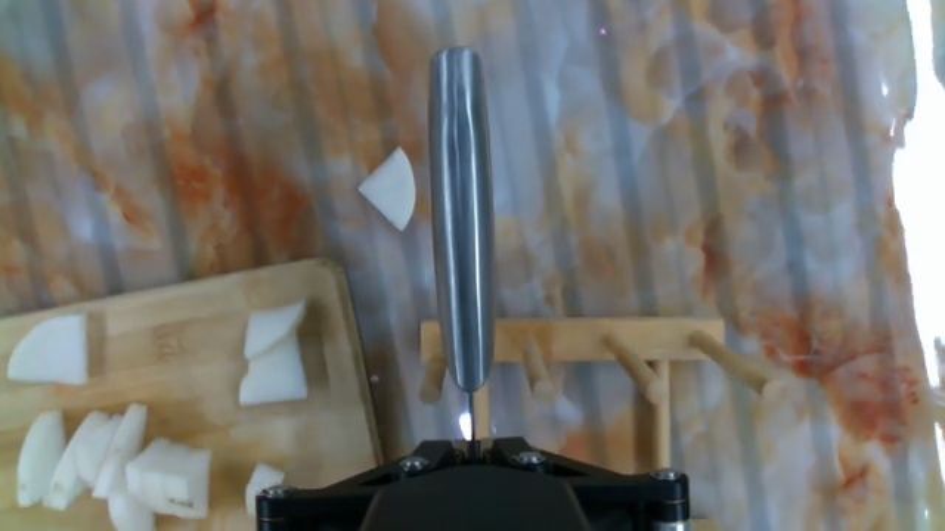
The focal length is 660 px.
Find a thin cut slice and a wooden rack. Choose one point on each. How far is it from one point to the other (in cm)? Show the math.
Thin cut slice: at (389, 189), depth ≈ 35.1 cm
Wooden rack: at (684, 337), depth ≈ 34.7 cm
Offset in the image plane ≈ 17.3 cm
Depth offset = 35.1 - 34.7 = 0.4 cm
Total distance = √(offset in the image plane² + depth offset²) = √(17.3² + 0.4²) = 17.3 cm
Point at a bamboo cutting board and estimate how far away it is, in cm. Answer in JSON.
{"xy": [166, 332], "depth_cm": 34.6}
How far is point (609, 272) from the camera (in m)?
0.357
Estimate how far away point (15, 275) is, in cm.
36.1
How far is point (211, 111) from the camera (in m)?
0.352
